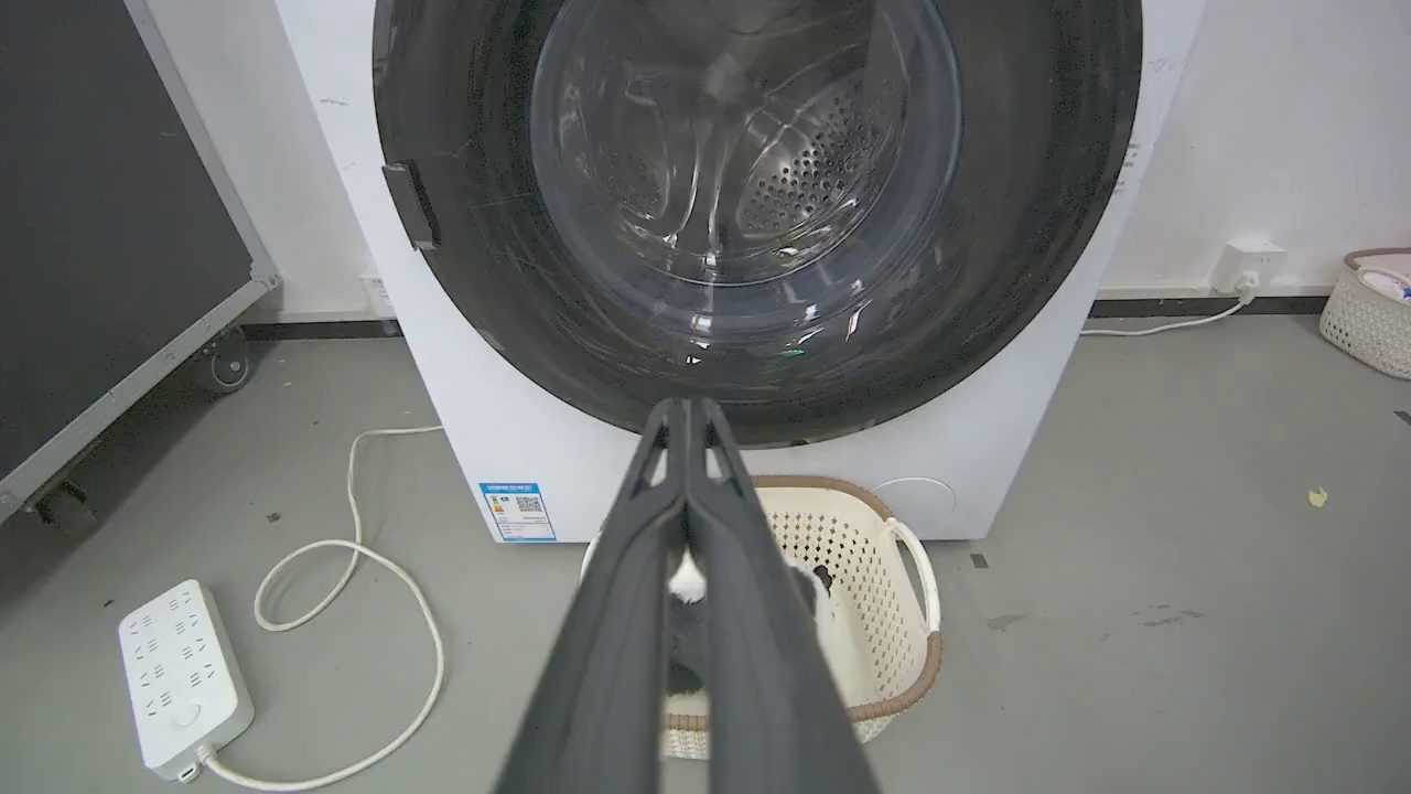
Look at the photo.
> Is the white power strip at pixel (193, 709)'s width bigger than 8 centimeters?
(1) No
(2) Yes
(2) Yes
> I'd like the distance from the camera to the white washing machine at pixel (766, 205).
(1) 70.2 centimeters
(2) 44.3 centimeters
(2) 44.3 centimeters
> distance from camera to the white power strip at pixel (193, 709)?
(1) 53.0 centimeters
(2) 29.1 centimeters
(1) 53.0 centimeters
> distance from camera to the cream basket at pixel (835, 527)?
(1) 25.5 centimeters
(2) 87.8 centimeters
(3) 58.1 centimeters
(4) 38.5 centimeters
(3) 58.1 centimeters
